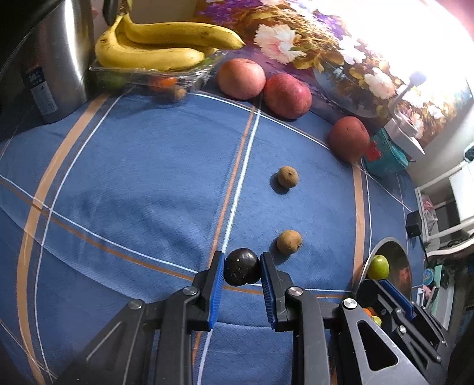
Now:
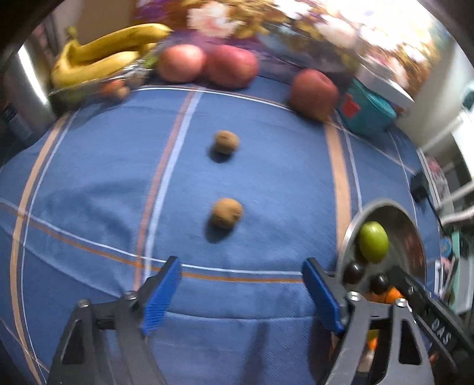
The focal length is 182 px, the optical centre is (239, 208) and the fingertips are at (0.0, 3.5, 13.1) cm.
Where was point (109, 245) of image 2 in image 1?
[175, 263]
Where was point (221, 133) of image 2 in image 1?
[287, 169]
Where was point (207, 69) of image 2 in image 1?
[265, 92]
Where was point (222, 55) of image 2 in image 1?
[284, 84]
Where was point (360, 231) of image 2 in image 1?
[372, 261]
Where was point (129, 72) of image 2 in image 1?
[196, 74]
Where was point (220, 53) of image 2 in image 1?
[283, 81]
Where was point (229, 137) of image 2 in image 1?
[293, 174]
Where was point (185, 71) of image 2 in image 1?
[247, 89]
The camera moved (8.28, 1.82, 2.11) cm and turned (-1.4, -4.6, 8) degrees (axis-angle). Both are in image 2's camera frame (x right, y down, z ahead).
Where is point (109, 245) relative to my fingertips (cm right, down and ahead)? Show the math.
Match in image 1: (175, 263)
Lens distortion: too large to triangulate
Depth ~ 13.7 cm
Right of the camera ~ -12.3 cm
Down from the camera ~ 3.5 cm
From the fingertips = (right, down, depth) - fingertips = (-12.3, 3.5, 13.7) - (0.0, 3.5, 13.1) = (-12.3, 0.0, 0.6) cm
Between the fingers? no
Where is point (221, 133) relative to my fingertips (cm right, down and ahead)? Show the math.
Match in image 1: (287, 169)
Lens distortion: small
Corrected for the turn = (287, 169) rotated by (1.4, 4.6, -8) degrees = (297, 156)
Parallax in x = 297 - 221 = 76 px
Pixels from centre = 297 - 239 = 58 px
Depth = (focal length * move right - pixels from centre * move ahead) / parallax = (182 * 8.28 - 58 * 2.11) / 76 = (1506.96 - 122.38) / 76 = 1384.58 / 76 = 18.2 cm
Right of the camera ~ -1.9 cm
Down from the camera ~ -8.1 cm
From the fingertips = (right, down, depth) - fingertips = (-1.9, -8.1, 18.2) - (0.0, 3.5, 13.1) = (-1.9, -11.6, 5.1) cm
Between the fingers? no
